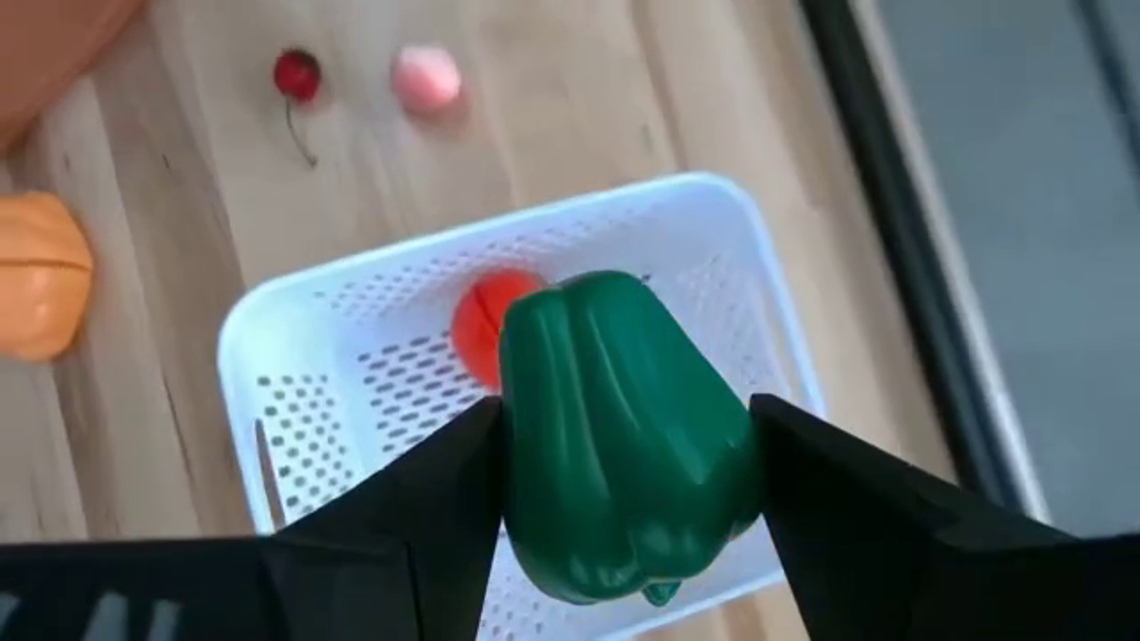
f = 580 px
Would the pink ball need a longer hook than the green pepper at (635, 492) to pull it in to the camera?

yes

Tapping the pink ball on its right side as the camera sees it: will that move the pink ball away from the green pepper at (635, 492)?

yes

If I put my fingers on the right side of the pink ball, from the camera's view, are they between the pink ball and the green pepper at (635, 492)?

yes

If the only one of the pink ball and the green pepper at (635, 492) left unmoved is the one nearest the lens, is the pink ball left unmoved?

no

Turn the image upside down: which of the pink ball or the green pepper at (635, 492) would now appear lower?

the pink ball

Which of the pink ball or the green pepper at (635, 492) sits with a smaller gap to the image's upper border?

the pink ball

